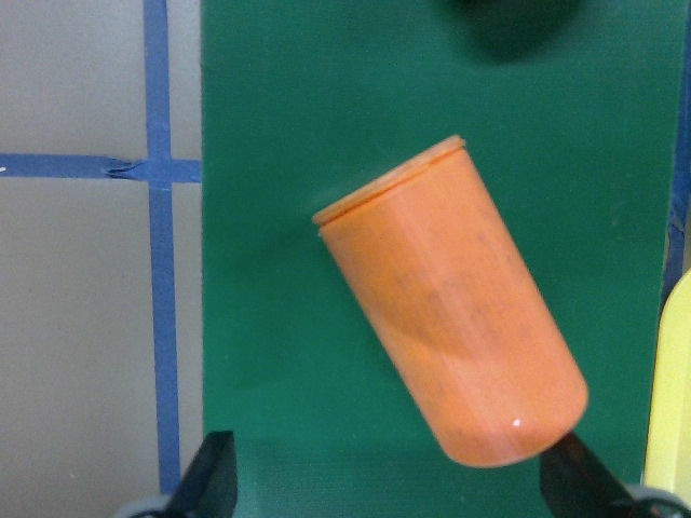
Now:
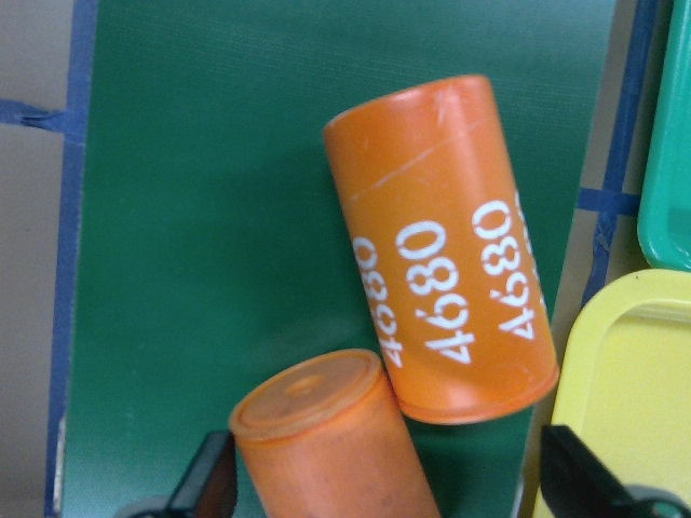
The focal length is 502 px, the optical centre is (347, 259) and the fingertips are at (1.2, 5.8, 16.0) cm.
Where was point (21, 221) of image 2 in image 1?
[115, 269]
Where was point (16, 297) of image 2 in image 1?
[117, 340]
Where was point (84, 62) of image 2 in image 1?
[161, 111]
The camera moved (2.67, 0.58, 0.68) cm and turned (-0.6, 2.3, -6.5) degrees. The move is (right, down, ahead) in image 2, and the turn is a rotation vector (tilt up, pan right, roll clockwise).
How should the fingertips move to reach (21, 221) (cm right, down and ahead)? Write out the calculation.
Same point in image 1: (115, 269)
Lens distortion: small
Corrected for the turn = (115, 269) rotated by (0.6, -2.3, 6.5) degrees = (91, 236)
Parallax in x = 91 - 21 = 70 px
Pixels from centre = 91 - 347 = -256 px
Depth = (focal length * move right - pixels from centre * move ahead) / parallax = (502 * 2.67 - (-256) * 0.68) / 70 = (1340.34 - (-174.08)) / 70 = 1514.42 / 70 = 21.6 cm
Right of the camera = (x - centre x) * depth / focal length = (21 - 347) * 21.6 / 502 = -14.0 cm
Down from the camera = (y - centre y) * depth / focal length = (221 - 259) * 21.6 / 502 = -1.6 cm
Offset = (right, down, depth) - fingertips = (-14.0, -1.6, 21.6) - (1.2, 5.8, 16.0) = (-15.2, -7.4, 5.6) cm
Between the fingers? no
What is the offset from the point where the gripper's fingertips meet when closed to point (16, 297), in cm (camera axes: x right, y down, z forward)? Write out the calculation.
Same point in image 1: (117, 340)
Lens distortion: small
Corrected for the turn = (117, 340) rotated by (0.6, -2.3, 6.5) degrees = (85, 308)
Parallax in x = 85 - 16 = 69 px
Pixels from centre = 85 - 347 = -262 px
Depth = (focal length * move right - pixels from centre * move ahead) / parallax = (502 * 2.67 - (-262) * 0.68) / 69 = (1340.34 - (-178.16)) / 69 = 1518.5 / 69 = 22.0 cm
Right of the camera = (x - centre x) * depth / focal length = (16 - 347) * 22.0 / 502 = -14.5 cm
Down from the camera = (y - centre y) * depth / focal length = (297 - 259) * 22.0 / 502 = 1.7 cm
Offset = (right, down, depth) - fingertips = (-14.5, 1.7, 22.0) - (1.2, 5.8, 16.0) = (-15.7, -4.1, 6.0) cm
Between the fingers? no
